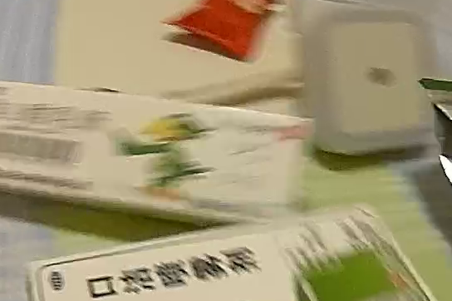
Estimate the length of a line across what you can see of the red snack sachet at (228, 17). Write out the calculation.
Actual size: about 3.8 cm
Endpoints: (197, 2), (261, 33)
Size in the image = sqrt((261 - 197)^2 + (33 - 2)^2) = 71 px
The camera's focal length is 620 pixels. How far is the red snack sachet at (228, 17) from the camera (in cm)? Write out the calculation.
Distance from the camera = focal length * actual size / size in the image = 620 * 3.8 / 71 = 33.2 cm
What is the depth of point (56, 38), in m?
0.307
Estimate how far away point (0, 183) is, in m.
0.209
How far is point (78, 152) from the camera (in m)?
0.207
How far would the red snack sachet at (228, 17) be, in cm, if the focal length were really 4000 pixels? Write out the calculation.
Distance from the camera = focal length * actual size / size in the image = 4000 * 3.8 / 71 = 214.1 cm
